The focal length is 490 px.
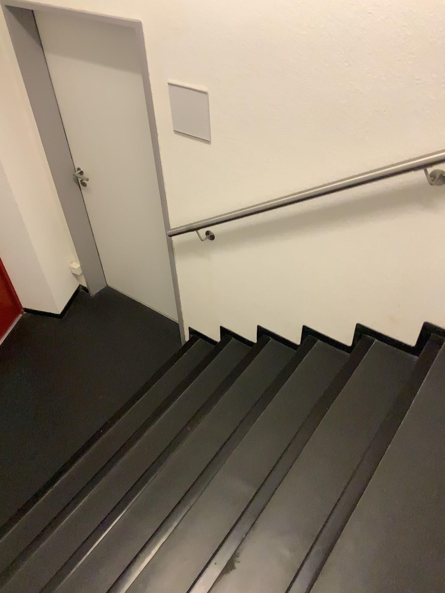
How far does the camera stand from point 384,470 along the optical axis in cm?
163

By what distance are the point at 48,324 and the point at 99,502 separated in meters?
1.74

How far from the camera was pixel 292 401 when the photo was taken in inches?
88.5

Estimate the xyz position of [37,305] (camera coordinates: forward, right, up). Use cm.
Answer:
(360, -135, -11)

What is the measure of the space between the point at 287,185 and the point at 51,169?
1.76 metres

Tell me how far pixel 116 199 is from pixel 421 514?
7.94 feet

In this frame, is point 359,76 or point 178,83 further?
point 178,83

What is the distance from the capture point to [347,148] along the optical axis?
70.2 inches

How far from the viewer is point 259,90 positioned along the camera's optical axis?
1866 millimetres

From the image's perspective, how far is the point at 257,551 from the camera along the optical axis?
162 cm

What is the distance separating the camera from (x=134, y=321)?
357cm

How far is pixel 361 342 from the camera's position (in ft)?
7.52

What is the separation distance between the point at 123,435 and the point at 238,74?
188 cm

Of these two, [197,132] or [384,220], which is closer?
[384,220]

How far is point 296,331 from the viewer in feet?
8.44

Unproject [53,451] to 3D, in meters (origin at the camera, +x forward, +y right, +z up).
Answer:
(2.80, -0.96, -0.92)

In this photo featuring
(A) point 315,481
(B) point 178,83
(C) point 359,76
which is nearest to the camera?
(C) point 359,76

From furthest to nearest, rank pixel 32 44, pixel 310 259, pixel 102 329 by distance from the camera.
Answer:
1. pixel 102 329
2. pixel 32 44
3. pixel 310 259

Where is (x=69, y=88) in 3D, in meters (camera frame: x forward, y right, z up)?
(2.76, -0.85, 1.13)

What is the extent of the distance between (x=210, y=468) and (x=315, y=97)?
1.48m

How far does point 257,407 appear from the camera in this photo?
7.55 feet

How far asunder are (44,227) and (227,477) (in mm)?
2088

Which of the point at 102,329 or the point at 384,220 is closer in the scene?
the point at 384,220
